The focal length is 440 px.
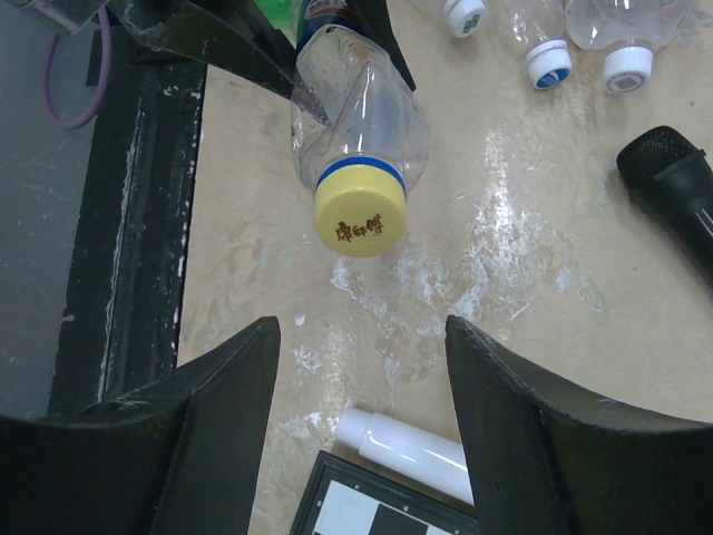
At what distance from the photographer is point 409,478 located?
0.305 m

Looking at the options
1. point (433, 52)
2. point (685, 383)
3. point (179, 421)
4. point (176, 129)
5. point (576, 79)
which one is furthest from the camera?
point (176, 129)

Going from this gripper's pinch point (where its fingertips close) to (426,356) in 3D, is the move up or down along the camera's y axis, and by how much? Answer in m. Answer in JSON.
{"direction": "down", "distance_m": 0.044}

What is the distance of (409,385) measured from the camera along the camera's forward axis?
0.328 meters

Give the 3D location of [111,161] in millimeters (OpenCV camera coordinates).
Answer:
(-241, -108, 413)

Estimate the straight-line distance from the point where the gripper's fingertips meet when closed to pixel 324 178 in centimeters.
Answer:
5.1

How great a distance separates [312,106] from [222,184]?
0.818ft

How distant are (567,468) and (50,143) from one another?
52.9 cm

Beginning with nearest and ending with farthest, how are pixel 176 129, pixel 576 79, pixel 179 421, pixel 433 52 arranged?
pixel 179 421 < pixel 576 79 < pixel 433 52 < pixel 176 129

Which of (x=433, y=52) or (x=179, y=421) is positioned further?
(x=433, y=52)

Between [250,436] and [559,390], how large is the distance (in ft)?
0.247

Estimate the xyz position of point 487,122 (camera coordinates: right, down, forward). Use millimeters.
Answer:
(100, -125, 359)

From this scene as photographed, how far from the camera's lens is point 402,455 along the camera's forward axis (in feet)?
0.958

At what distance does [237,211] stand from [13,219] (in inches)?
9.12

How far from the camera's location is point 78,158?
0.421 m

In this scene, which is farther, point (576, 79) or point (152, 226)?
point (152, 226)

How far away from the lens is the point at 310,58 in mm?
174

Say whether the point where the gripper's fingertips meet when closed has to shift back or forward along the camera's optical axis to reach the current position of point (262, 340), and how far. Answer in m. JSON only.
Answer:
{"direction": "back", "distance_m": 0.024}

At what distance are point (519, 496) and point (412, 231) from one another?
0.283m

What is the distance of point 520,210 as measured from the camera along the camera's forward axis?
0.339 m

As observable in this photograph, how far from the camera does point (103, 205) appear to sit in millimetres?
404

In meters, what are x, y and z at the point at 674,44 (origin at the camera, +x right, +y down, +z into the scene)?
(0.245, -0.183, 0.343)

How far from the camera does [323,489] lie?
30.4 cm

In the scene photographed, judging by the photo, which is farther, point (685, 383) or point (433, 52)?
point (433, 52)

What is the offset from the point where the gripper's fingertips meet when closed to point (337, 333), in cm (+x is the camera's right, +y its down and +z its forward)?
(-2.1, 2.9, 19.7)

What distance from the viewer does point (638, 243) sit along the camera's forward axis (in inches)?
12.52

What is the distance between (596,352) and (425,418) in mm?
131
